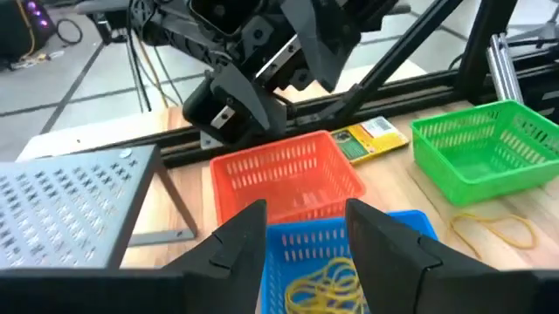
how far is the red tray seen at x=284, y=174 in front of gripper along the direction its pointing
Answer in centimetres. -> ~25.6 centimetres
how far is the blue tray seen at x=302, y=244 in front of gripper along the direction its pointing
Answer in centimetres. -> ~13.7 centimetres
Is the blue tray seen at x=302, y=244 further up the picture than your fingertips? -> no
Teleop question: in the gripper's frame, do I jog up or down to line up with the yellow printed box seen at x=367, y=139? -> down
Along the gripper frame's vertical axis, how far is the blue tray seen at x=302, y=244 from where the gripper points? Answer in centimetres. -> down: 11.9 centimetres
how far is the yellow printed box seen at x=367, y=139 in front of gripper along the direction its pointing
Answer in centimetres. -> ~30.5 centimetres
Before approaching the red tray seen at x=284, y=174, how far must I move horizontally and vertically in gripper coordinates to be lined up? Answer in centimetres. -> left: 0.8 centimetres; down: 9.4 centimetres
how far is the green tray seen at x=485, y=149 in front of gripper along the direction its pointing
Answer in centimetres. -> ~28.1 centimetres
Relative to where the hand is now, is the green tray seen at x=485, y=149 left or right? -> right
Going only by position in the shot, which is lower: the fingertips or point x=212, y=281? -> point x=212, y=281
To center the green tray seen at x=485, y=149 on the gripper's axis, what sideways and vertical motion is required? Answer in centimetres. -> right: 27.6 centimetres; down: 6.6 centimetres
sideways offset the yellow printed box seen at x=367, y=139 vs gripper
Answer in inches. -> right: 4.5 inches
